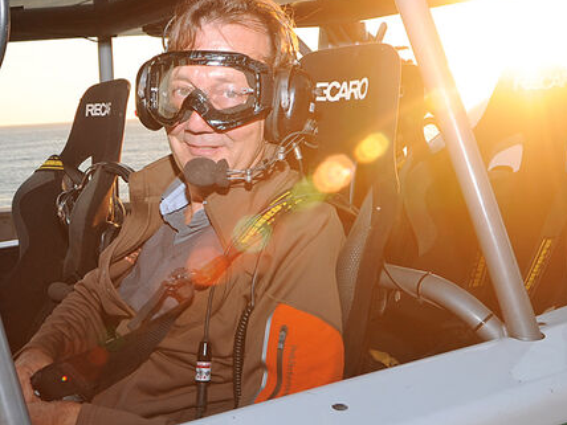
* **the clear goggle lens z-depth:** 1.45 meters
